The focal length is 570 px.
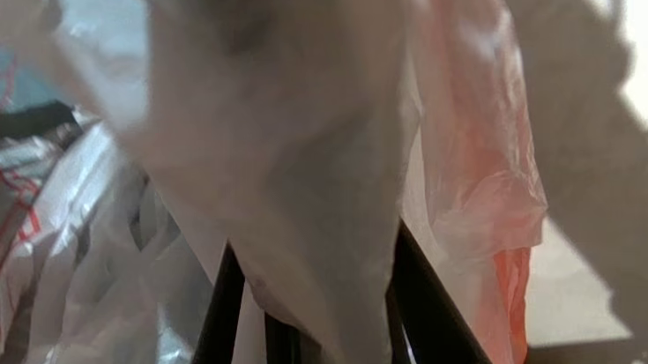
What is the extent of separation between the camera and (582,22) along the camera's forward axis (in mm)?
418

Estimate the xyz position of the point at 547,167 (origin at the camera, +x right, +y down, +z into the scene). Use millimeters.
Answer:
(177, -11, 474)

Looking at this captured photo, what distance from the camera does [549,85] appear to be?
440 mm

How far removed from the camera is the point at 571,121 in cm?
45.5

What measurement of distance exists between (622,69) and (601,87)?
0.018 meters

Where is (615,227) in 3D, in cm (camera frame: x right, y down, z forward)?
(24.5, 4.0, 50.4)

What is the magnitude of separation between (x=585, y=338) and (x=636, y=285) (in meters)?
0.073

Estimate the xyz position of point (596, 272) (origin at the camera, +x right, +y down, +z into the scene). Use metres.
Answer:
(0.242, 0.082, 0.528)

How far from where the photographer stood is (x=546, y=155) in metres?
0.468

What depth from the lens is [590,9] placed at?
414mm

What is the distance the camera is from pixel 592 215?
0.497 meters

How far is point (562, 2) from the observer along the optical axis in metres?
0.411

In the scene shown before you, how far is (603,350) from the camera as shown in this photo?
0.577 metres

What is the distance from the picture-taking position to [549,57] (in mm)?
430
